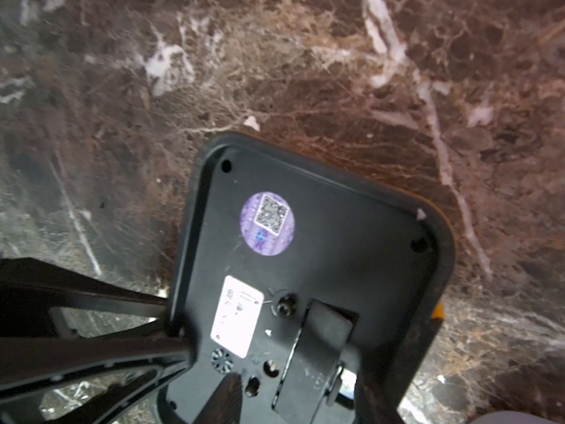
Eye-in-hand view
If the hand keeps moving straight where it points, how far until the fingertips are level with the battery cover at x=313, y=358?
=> 0.011 meters
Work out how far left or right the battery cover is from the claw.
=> right: 0.007 meters
